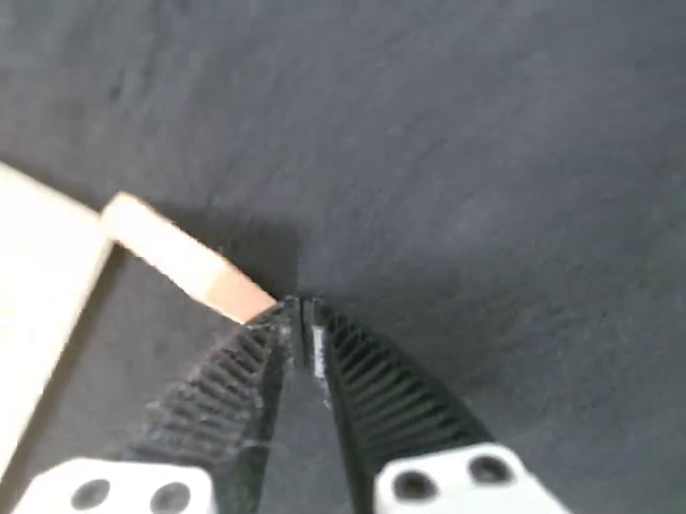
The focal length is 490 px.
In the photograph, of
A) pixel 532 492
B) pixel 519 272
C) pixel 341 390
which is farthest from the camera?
pixel 519 272

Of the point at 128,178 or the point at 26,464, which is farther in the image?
the point at 26,464

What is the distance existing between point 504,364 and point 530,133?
60 mm

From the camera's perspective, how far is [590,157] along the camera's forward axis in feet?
0.36

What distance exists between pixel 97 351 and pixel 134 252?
0.03m

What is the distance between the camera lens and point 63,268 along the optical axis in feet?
0.36

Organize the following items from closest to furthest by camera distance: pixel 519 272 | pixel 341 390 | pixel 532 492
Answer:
pixel 532 492, pixel 341 390, pixel 519 272

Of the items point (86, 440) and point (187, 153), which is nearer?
point (187, 153)

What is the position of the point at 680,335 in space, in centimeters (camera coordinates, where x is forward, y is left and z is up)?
(12.8, -9.0, -2.3)

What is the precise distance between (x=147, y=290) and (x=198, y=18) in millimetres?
63

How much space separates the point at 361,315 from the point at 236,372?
0.04m

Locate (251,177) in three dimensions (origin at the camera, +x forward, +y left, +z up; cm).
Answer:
(11.0, 1.9, 1.6)

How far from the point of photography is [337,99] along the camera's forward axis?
0.343 ft

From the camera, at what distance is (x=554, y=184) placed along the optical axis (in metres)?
0.11

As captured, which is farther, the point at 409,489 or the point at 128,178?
the point at 128,178

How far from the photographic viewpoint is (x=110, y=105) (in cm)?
10.3

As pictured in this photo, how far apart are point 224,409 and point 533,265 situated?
0.08 metres

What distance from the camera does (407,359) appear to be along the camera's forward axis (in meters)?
0.10

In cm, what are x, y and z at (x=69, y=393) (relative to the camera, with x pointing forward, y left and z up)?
(12.8, 7.0, -3.7)

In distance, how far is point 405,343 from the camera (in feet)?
0.41

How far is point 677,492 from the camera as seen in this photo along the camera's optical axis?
14.8 cm

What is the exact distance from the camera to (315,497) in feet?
0.47
